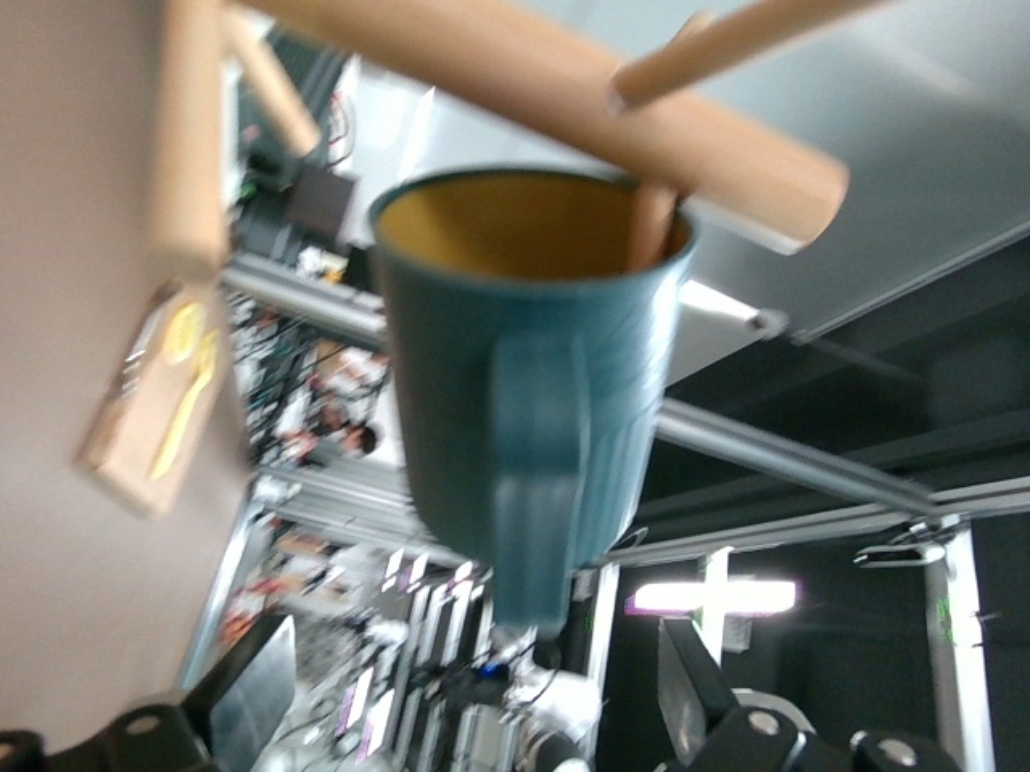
[request] What would you say the width of the cup is, in inches?
[reply] roughly 2.8 inches
[request] What's the end-to-end length of the cup, in inches?
[reply] roughly 4.4 inches
[request] Find the depth of the cup. Measure in inches.
[reply] roughly 5.2 inches
